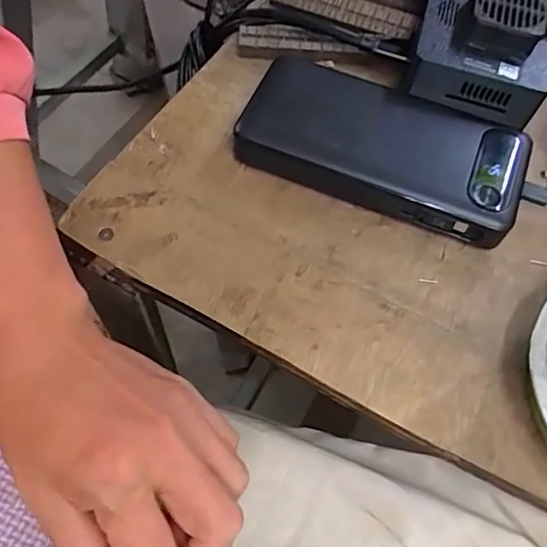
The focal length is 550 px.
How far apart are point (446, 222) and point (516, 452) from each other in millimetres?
113

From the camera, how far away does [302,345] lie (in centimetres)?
26.3

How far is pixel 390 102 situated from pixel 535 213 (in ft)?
0.333

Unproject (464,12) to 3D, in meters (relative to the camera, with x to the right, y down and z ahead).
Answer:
(0.108, -0.147, 0.301)

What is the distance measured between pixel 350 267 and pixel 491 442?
0.343ft

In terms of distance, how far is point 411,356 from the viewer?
0.263 metres

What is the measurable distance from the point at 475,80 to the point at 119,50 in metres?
1.078

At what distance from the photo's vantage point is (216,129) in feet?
1.043

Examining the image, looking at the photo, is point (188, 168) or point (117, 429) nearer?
point (117, 429)

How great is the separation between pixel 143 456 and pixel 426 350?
140mm

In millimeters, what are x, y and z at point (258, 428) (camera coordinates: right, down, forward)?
(-7, 78, 279)

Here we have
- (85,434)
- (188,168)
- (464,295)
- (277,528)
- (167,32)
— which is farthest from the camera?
(167,32)

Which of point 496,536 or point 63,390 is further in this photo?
point 496,536

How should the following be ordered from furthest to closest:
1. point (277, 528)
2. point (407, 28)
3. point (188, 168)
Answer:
1. point (407, 28)
2. point (188, 168)
3. point (277, 528)

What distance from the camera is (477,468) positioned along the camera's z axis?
0.244m

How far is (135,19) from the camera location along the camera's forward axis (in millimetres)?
1022

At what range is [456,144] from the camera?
0.289 meters

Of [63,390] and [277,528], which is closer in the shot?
[63,390]

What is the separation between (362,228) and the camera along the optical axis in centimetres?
29.4

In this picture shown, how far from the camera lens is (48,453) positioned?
0.654 ft

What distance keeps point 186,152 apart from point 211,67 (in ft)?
0.223

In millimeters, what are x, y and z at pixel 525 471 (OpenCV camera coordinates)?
(111, 87, 241)

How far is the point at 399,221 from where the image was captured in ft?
0.968
